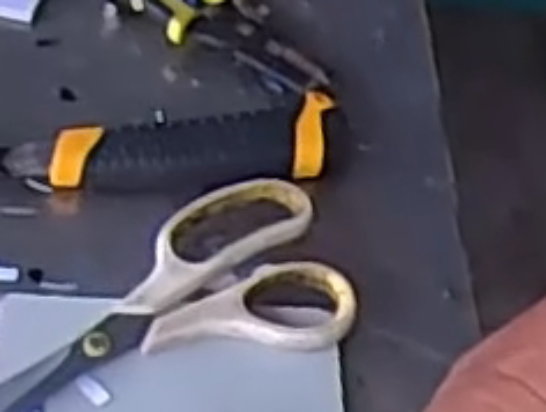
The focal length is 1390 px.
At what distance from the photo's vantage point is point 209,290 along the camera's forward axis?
1.898 ft

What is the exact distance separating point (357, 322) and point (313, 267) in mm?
29

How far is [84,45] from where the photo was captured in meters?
0.69

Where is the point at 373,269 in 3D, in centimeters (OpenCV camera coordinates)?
(4.3, 2.7, 60.3)

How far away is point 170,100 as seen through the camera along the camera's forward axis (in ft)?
2.18

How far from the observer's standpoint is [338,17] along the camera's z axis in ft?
2.36

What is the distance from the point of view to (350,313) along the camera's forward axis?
1.889ft

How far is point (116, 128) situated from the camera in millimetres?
627

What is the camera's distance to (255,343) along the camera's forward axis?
562mm

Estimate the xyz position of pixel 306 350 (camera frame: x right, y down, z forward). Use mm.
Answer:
(14, 59, 566)

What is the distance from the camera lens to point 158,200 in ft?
2.02

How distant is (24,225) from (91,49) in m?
0.12

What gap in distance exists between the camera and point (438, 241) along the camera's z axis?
2.053ft

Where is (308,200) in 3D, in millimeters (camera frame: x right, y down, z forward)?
(15, -2, 610)
